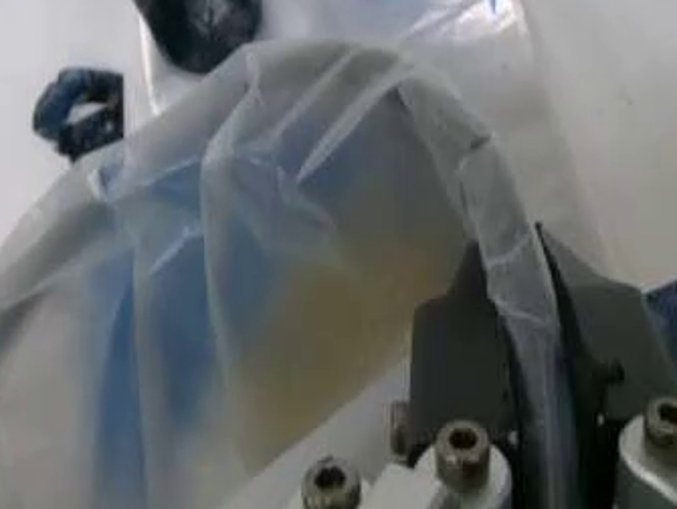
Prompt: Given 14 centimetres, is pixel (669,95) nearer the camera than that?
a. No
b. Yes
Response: a.

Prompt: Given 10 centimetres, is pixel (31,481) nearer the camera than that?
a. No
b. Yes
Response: a.

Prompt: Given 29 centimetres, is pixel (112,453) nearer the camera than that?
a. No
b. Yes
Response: b.

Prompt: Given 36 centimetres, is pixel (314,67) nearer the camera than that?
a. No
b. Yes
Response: b.

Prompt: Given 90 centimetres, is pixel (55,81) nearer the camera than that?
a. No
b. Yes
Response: b.

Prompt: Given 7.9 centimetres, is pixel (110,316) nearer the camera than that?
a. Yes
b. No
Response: b.

